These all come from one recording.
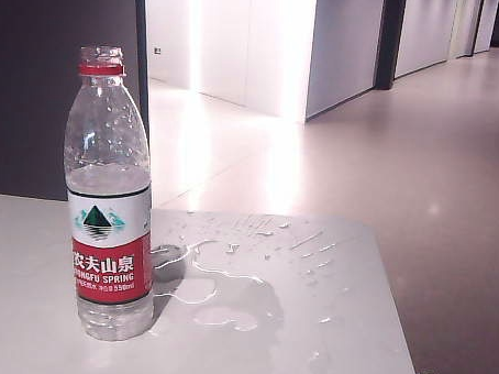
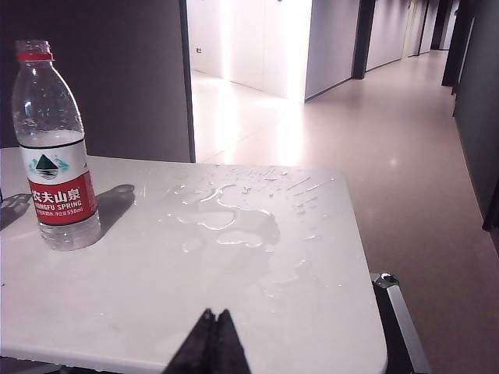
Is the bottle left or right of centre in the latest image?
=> left
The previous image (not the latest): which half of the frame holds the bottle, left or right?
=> left
